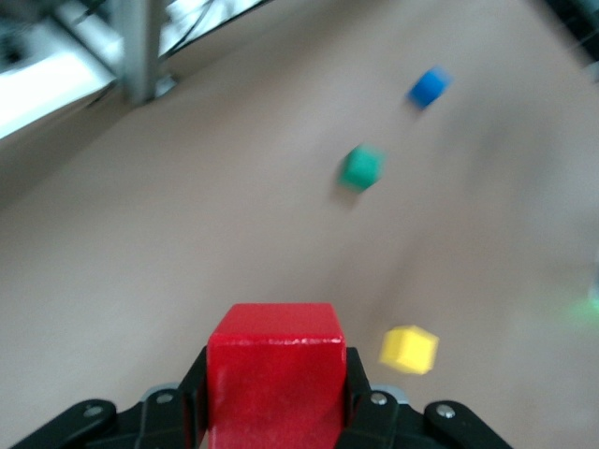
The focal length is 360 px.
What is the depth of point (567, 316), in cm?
75.8
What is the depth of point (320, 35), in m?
0.711
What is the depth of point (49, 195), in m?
0.434
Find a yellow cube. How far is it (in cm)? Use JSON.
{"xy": [408, 351], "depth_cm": 52.2}
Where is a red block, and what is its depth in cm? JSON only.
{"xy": [275, 354], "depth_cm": 12.7}
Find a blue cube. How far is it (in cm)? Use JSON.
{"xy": [433, 83], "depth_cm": 71.8}
